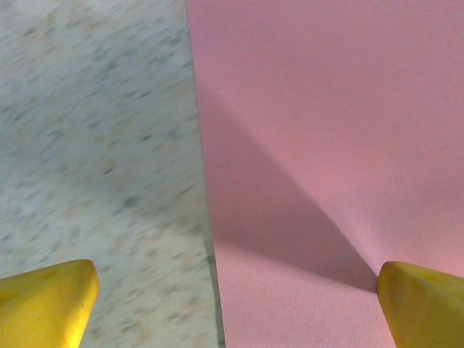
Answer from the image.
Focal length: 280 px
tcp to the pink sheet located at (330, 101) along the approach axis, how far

approx. 0.034m

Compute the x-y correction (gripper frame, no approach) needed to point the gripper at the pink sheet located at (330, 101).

0.033m to the right / 0.050m up

